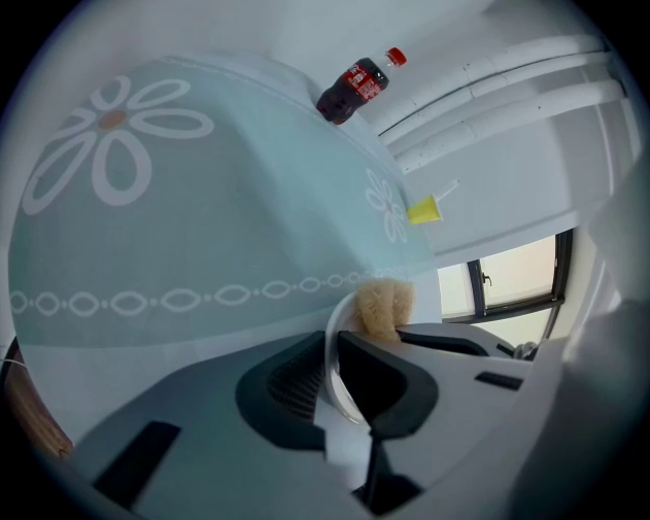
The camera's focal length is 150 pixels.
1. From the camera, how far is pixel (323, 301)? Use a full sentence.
From where the picture was taken, pixel (323, 301) is about 0.120 m away.
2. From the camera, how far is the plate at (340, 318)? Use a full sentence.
From where the picture was taken, the plate at (340, 318) is about 0.117 m away.
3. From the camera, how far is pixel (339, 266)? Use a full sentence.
From where the picture was taken, pixel (339, 266) is about 0.142 m away.
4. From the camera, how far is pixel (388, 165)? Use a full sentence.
From where the picture was taken, pixel (388, 165) is about 0.381 m away.
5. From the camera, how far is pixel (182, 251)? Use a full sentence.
From where the picture was taken, pixel (182, 251) is about 0.064 m away.
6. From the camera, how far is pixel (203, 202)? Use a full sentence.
From where the picture was taken, pixel (203, 202) is about 0.075 m away.
